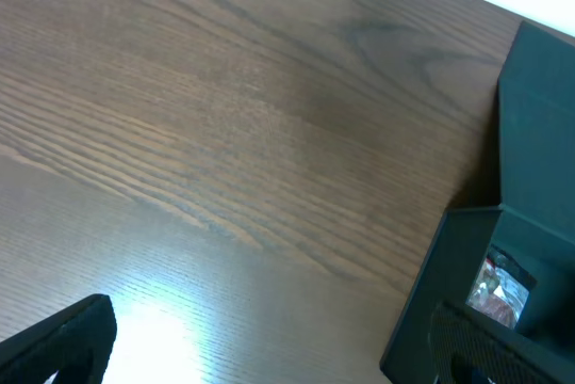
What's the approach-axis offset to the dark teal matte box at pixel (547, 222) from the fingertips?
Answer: 18.1 centimetres more.
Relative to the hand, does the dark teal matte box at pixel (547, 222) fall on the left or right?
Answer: Right, judging by the image.
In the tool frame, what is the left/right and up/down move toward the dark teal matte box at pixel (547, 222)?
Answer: It's 23.8 centimetres to the right and 7.9 centimetres down.
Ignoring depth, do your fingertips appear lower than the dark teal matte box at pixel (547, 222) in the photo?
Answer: Yes.
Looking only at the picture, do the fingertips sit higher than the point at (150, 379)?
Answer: Yes.
